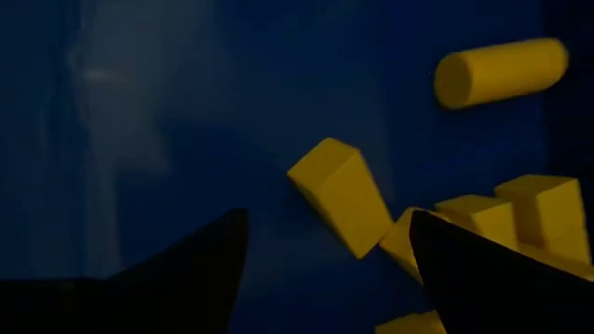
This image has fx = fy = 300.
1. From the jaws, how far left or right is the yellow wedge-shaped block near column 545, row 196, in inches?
4.6 inches right
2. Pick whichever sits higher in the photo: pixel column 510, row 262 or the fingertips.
the fingertips
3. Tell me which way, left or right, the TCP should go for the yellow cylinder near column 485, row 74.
right
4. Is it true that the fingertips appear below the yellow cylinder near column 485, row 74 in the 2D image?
yes
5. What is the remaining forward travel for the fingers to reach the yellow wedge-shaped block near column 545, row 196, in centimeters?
4.5 centimeters
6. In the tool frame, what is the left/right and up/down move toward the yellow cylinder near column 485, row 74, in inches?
3.4 inches right and 1.9 inches up
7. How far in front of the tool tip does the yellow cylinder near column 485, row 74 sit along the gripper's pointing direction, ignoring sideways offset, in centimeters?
6.6 centimeters
